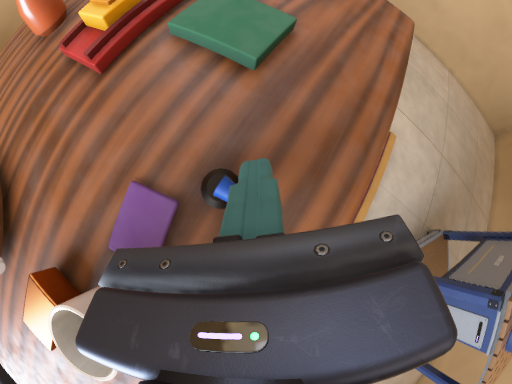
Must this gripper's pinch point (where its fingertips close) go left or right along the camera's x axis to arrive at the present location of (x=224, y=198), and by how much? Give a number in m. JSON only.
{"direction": "left", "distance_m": 0.025}

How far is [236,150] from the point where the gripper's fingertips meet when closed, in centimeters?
7.6

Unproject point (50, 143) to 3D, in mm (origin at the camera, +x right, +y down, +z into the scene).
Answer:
(-282, -67, 193)

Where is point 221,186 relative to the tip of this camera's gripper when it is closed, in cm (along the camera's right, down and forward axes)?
(-2.7, 1.0, 0.6)

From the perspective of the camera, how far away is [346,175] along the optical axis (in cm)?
23.0

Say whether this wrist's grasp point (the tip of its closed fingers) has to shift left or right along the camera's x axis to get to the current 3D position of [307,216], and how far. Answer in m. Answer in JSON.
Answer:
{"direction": "right", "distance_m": 0.053}

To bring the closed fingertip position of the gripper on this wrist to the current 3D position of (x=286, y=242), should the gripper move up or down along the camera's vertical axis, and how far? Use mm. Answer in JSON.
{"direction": "down", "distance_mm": 30}

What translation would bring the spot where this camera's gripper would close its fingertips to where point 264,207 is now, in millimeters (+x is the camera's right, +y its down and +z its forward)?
(3, 22, -53)

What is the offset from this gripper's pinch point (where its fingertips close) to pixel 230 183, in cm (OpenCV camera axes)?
(-2.0, 0.8, 1.0)

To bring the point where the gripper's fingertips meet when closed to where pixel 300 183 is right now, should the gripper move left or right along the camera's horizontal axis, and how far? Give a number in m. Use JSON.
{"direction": "right", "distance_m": 0.046}

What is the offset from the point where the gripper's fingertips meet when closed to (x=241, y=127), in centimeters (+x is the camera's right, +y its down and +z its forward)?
(-1.7, -5.5, 7.0)

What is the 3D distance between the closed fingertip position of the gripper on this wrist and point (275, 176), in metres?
0.071

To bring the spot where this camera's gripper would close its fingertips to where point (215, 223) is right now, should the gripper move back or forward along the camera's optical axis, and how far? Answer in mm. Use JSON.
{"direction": "forward", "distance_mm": 57}

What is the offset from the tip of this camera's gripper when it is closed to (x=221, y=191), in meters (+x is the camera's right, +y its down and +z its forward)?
(-0.027, 0.014, 0.007)

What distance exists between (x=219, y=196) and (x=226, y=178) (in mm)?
15

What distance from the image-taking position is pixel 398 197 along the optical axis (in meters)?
1.098

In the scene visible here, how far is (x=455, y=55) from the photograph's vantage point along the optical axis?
115.3 cm

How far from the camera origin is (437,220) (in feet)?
3.699
